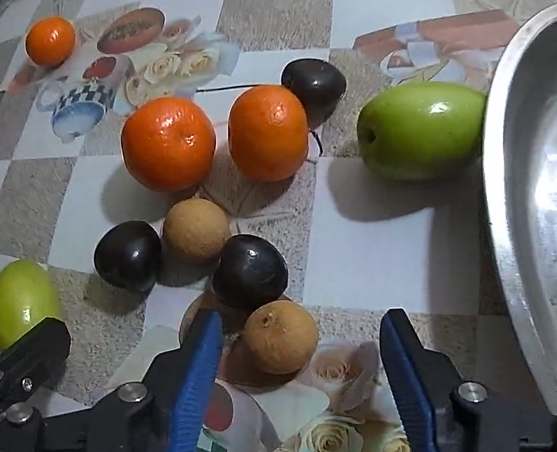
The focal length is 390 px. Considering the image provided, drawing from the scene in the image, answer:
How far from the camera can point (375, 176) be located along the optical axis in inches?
6.05

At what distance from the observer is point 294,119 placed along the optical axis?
0.447 feet

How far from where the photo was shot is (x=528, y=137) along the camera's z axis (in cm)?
13.3

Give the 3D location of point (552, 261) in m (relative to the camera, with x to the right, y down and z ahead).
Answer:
(0.107, 0.015, 0.125)

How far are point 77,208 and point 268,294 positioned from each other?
0.116m

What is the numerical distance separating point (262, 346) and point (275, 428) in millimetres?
37

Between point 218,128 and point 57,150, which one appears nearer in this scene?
point 218,128

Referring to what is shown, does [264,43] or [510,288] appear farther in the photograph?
[264,43]

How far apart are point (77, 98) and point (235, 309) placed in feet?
0.545

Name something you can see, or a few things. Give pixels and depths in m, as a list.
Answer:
- brown fruit [280, 336]: 0.121 m

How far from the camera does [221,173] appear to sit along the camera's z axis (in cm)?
17.0

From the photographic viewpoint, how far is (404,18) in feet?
0.570

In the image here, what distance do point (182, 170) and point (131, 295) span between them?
6.0cm

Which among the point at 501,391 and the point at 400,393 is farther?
the point at 501,391

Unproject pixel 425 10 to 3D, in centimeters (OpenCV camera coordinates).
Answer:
(7.7, -11.4, 17.3)

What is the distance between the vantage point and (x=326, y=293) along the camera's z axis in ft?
0.473

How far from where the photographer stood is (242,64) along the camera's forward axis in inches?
7.36

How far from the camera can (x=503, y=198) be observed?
10.8 centimetres
